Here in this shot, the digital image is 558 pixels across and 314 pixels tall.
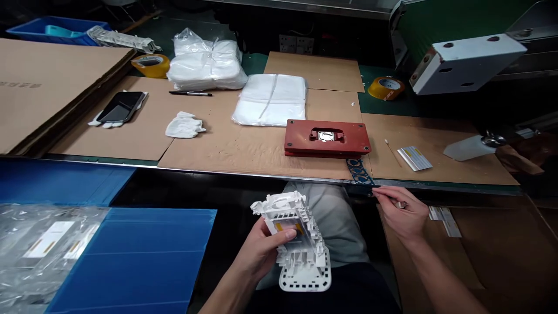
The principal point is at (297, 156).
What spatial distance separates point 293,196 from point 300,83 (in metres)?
0.526

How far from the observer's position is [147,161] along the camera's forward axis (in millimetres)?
351

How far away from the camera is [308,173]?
361 mm

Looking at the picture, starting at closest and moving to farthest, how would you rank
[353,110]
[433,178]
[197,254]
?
1. [197,254]
2. [433,178]
3. [353,110]

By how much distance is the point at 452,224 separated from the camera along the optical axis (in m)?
0.672

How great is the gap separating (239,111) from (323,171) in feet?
1.125

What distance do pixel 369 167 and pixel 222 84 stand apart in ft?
1.901

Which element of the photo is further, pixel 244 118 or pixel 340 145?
pixel 244 118

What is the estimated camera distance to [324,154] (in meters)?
0.352

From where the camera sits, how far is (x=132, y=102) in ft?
1.387

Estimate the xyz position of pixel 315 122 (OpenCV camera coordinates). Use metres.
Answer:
(0.048, -0.119, 0.370)

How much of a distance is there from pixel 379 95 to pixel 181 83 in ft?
2.207

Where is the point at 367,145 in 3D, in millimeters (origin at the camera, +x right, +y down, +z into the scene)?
(171, -36, 341)

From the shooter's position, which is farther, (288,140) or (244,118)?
(244,118)

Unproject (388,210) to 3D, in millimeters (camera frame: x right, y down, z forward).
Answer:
(174, 137, 266)

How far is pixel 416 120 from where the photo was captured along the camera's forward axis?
0.488 meters

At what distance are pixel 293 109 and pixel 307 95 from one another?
0.123 meters

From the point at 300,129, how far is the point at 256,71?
0.440m

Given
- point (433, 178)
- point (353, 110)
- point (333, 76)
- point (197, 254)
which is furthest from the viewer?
point (333, 76)

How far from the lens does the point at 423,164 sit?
380mm

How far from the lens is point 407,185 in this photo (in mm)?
368

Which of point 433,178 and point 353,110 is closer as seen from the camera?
point 433,178

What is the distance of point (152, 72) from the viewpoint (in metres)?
0.486
